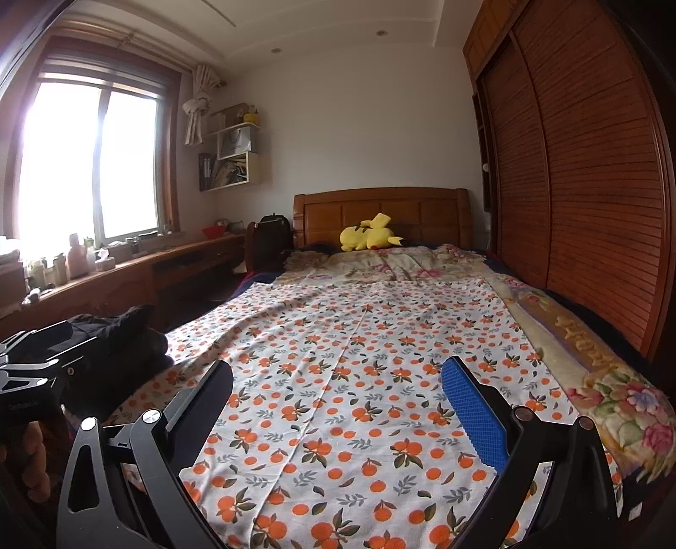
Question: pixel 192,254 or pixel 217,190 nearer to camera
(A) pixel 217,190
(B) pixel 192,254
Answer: B

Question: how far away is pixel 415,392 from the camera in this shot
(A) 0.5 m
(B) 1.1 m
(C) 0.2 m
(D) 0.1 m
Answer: A

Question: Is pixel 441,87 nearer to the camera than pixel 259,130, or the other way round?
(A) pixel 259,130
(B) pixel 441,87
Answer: B

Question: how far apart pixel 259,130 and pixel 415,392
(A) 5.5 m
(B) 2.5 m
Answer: B

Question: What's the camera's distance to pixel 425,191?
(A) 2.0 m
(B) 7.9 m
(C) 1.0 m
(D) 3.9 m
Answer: A

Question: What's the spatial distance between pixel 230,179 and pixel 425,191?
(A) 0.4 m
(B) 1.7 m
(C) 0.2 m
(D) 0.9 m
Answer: B

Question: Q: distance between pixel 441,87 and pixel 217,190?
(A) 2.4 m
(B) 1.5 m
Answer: A

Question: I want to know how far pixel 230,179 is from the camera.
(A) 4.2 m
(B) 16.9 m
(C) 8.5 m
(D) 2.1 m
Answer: D

